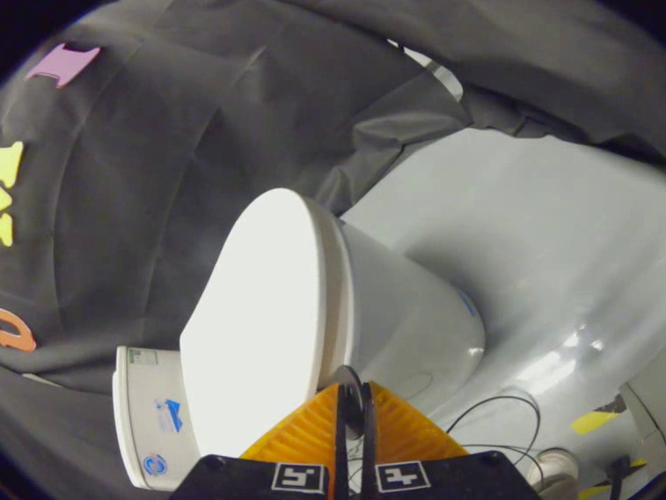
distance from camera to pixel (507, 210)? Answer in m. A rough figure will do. 0.49 m
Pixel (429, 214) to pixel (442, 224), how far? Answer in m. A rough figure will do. 0.05 m
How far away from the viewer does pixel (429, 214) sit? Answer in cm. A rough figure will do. 64 cm
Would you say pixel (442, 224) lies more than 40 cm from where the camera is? yes
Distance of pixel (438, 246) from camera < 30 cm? no
